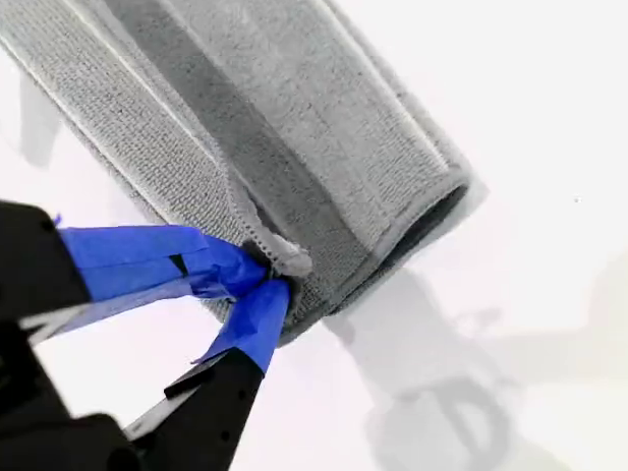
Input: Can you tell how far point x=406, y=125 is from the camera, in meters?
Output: Approximately 0.161 m.
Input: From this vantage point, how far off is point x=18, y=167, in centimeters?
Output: Approximately 29.6 cm.
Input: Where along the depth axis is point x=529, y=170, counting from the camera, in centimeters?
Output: Approximately 14.6 cm.
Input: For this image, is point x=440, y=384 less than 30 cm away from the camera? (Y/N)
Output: Y.
